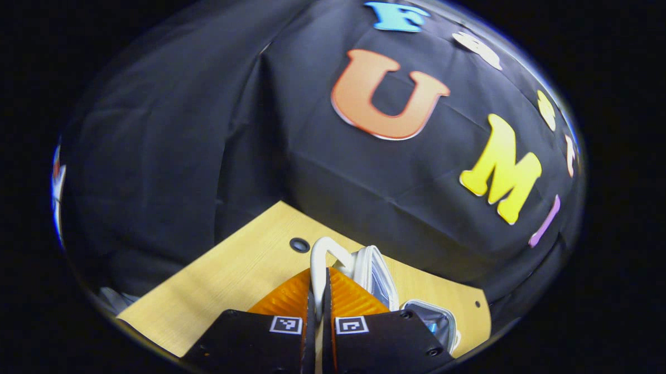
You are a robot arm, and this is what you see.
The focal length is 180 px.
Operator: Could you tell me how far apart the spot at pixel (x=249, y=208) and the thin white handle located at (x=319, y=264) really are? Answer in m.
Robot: 0.524m.
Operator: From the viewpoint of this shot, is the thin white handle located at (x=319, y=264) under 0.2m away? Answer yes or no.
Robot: Yes.
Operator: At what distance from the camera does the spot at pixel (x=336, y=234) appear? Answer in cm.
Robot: 50.1cm.
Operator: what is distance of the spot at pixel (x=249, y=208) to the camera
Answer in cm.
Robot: 56.1cm.
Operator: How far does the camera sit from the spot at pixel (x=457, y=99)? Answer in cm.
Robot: 36.0cm.
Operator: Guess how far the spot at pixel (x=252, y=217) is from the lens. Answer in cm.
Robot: 57.6cm.
